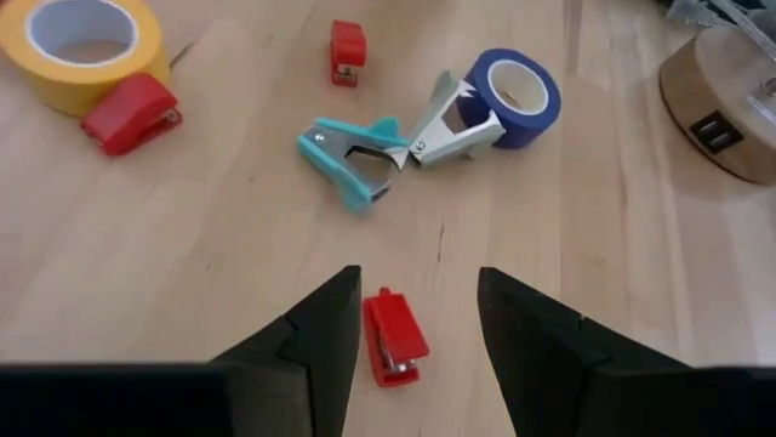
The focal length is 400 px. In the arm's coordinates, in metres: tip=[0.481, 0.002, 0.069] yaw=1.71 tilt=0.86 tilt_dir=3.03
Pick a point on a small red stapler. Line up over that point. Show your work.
Small red stapler: pixel (397, 338)
Going straight down, the gripper lands at: (370, 327)
Error right in the picture ≈ 0.009 m
Error up in the picture ≈ -0.004 m
Picture right, in the arm's axes = (cos(yaw), sin(yaw)) = (cos(1.71), sin(1.71)) = (-0.139, 0.990)
Picture up, in the arm's axes = (-sin(yaw), cos(yaw)) = (-0.990, -0.139)
Move = error right × picture right + error up × picture up = 0.009 × (-0.139, 0.990) + (-0.004) × (-0.990, -0.139) = (0.003, 0.009) m
Goal = tip + move = (0.481, 0.002) + (0.003, 0.009) = (0.484, 0.011) m
Distance to move = √(0.003² + 0.009²) = 0.009 m
Already lined up (within 0.02 m)? 0.009 < 0.02, so yes
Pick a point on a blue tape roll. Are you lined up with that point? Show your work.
Blue tape roll: pixel (521, 94)
Going straight down, the gripper lands at: (370, 327)
Error right in the picture ≈ 0.093 m
Error up in the picture ≈ 0.146 m
Picture right, in the arm's axes = (cos(yaw), sin(yaw)) = (cos(1.71), sin(1.71)) = (-0.139, 0.990)
Picture up, in the arm's axes = (-sin(yaw), cos(yaw)) = (-0.990, -0.139)
Move = error right × picture right + error up × picture up = 0.093 × (-0.139, 0.990) + 0.146 × (-0.990, -0.139) = (-0.157, 0.072) m
Goal = tip + move = (0.481, 0.002) + (-0.157, 0.072) = (0.324, 0.074) m
Distance to move = √((-0.157)² + 0.072²) = 0.173 m
Lined up (within 0.02 m)? 0.173 ≥ 0.02, so no
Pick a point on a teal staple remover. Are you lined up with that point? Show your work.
Teal staple remover: pixel (332, 145)
Going straight down, the gripper lands at: (370, 327)
Error right in the picture ≈ -0.021 m
Error up in the picture ≈ 0.090 m
Picture right, in the arm's axes = (cos(yaw), sin(yaw)) = (cos(1.71), sin(1.71)) = (-0.139, 0.990)
Picture up, in the arm's axes = (-sin(yaw), cos(yaw)) = (-0.990, -0.139)
Move = error right × picture right + error up × picture up = -0.021 × (-0.139, 0.990) + 0.090 × (-0.990, -0.139) = (-0.086, -0.033) m
Goal = tip + move = (0.481, 0.002) + (-0.086, -0.033) = (0.395, -0.031) m
Distance to move = √((-0.086)² + (-0.033)²) = 0.092 m
Lined up (within 0.02 m)? 0.092 ≥ 0.02, so no
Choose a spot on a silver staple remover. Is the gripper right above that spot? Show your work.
Silver staple remover: pixel (437, 136)
Going straight down, the gripper lands at: (370, 327)
Error right in the picture ≈ 0.036 m
Error up in the picture ≈ 0.106 m
Picture right, in the arm's axes = (cos(yaw), sin(yaw)) = (cos(1.71), sin(1.71)) = (-0.139, 0.990)
Picture up, in the arm's axes = (-sin(yaw), cos(yaw)) = (-0.990, -0.139)
Move = error right × picture right + error up × picture up = 0.036 × (-0.139, 0.990) + 0.106 × (-0.990, -0.139) = (-0.110, 0.021) m
Goal = tip + move = (0.481, 0.002) + (-0.110, 0.021) = (0.371, 0.023) m
Distance to move = √((-0.110)² + 0.021²) = 0.112 m
Lined up (within 0.02 m)? 0.112 ≥ 0.02, so no
